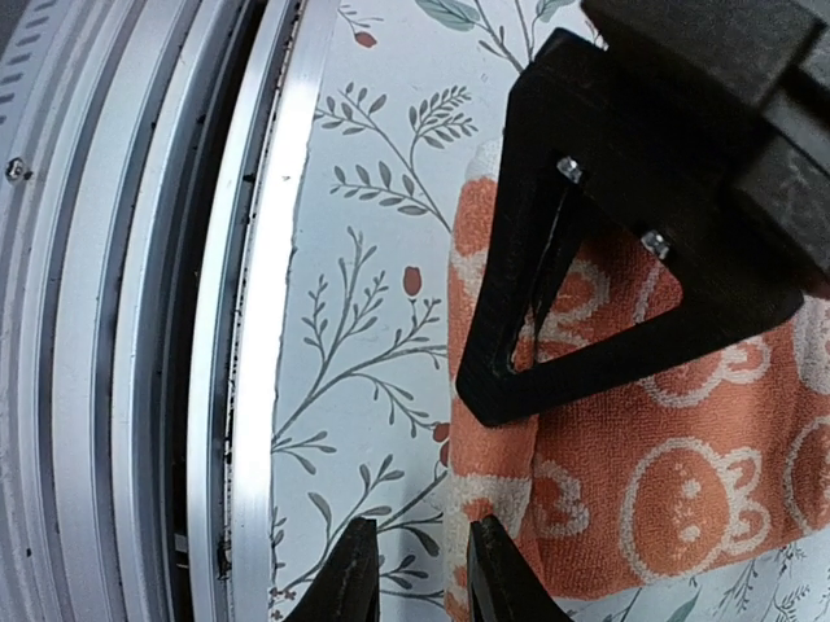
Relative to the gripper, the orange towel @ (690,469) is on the right.
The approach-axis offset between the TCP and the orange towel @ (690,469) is 2.0 cm.
